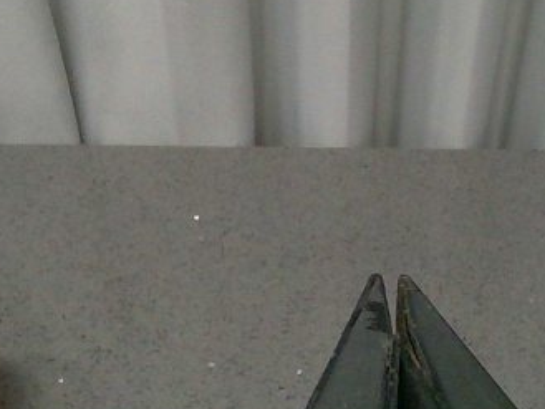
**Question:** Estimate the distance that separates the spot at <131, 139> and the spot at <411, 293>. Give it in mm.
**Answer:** Roughly 611 millimeters.

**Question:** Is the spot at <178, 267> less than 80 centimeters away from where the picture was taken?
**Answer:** Yes.

